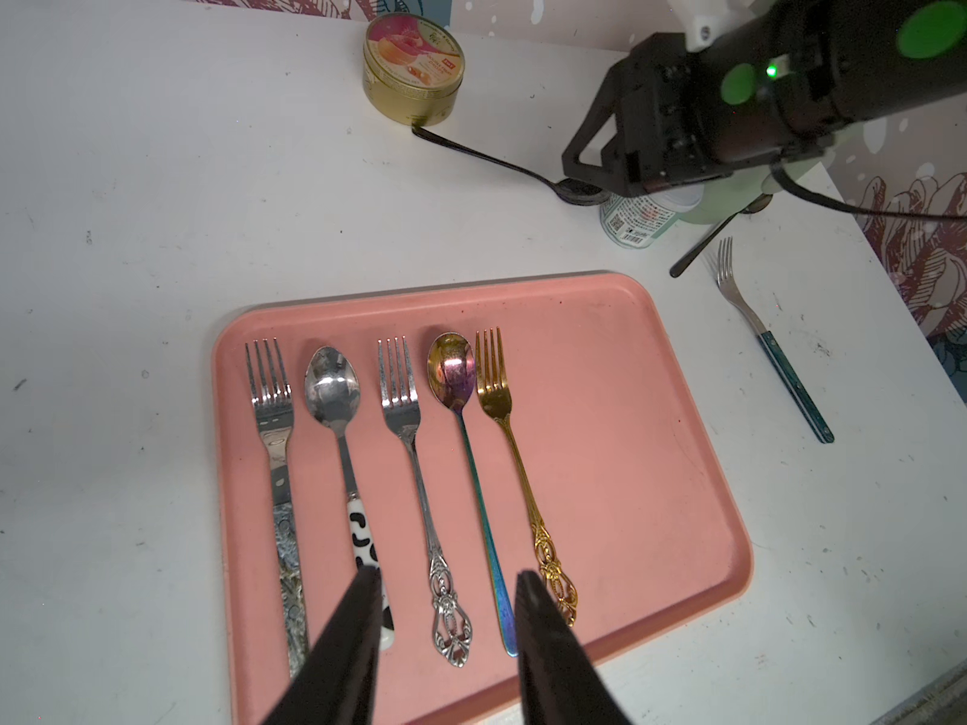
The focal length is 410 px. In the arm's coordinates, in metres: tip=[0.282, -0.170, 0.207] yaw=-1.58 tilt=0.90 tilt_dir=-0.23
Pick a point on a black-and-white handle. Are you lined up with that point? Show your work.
Black-and-white handle: at (363, 539)
Going straight down, the gripper lands at: (375, 554)
Offset right in the image ~ -0.009 m
Offset up in the image ~ 0.009 m
Image right, in the arm's axes = (cos(yaw), sin(yaw)) = (cos(-1.58), sin(-1.58)) = (-0.009, -1.000)
Image up, in the arm's axes = (-sin(yaw), cos(yaw)) = (1.000, -0.009)
Move = offset right * image right + offset up * image up = -0.009 * (-0.009, -1.000) + 0.009 * (1.000, -0.009) = (0.009, 0.009) m
New position = tip + move = (0.282, -0.170) + (0.009, 0.009) = (0.291, -0.161) m
Length of the move = sqrt(0.009**2 + 0.009**2) = 0.013 m
Lined up (within 0.02 m)? 0.013 < 0.02, so yes
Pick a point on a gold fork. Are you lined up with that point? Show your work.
Gold fork: at (495, 389)
Going straight down, the gripper lands at: (375, 554)
Offset right in the image ~ 0.088 m
Offset up in the image ~ 0.113 m
Image right, in the arm's axes = (cos(yaw), sin(yaw)) = (cos(-1.58), sin(-1.58)) = (-0.009, -1.000)
Image up, in the arm's axes = (-sin(yaw), cos(yaw)) = (1.000, -0.009)
Move = offset right * image right + offset up * image up = 0.088 * (-0.009, -1.000) + 0.113 * (1.000, -0.009) = (0.112, -0.089) m
New position = tip + move = (0.282, -0.170) + (0.112, -0.089) = (0.394, -0.259) m
Length of the move = sqrt(0.112**2 + (-0.089)**2) = 0.143 m
Lined up (within 0.02 m)? 0.143 >= 0.02, so no
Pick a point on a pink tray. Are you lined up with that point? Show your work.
Pink tray: at (631, 439)
Going straight down, the gripper lands at: (375, 554)
Offset right in the image ~ 0.211 m
Offset up in the image ~ 0.082 m
Image right, in the arm's axes = (cos(yaw), sin(yaw)) = (cos(-1.58), sin(-1.58)) = (-0.009, -1.000)
Image up, in the arm's axes = (-sin(yaw), cos(yaw)) = (1.000, -0.009)
Move = offset right * image right + offset up * image up = 0.211 * (-0.009, -1.000) + 0.082 * (1.000, -0.009) = (0.080, -0.212) m
New position = tip + move = (0.282, -0.170) + (0.080, -0.212) = (0.362, -0.382) m
Length of the move = sqrt(0.080**2 + (-0.212)**2) = 0.227 m
Lined up (within 0.02 m)? 0.227 >= 0.02, so no
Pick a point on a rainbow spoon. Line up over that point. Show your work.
Rainbow spoon: at (452, 369)
Going straight down, the gripper lands at: (375, 554)
Offset right in the image ~ 0.047 m
Offset up in the image ~ 0.118 m
Image right, in the arm's axes = (cos(yaw), sin(yaw)) = (cos(-1.58), sin(-1.58)) = (-0.009, -1.000)
Image up, in the arm's axes = (-sin(yaw), cos(yaw)) = (1.000, -0.009)
Move = offset right * image right + offset up * image up = 0.047 * (-0.009, -1.000) + 0.118 * (1.000, -0.009) = (0.118, -0.048) m
New position = tip + move = (0.282, -0.170) + (0.118, -0.048) = (0.400, -0.218) m
Length of the move = sqrt(0.118**2 + (-0.048)**2) = 0.127 m
Lined up before moving (within 0.02 m)? 0.127 >= 0.02, so no
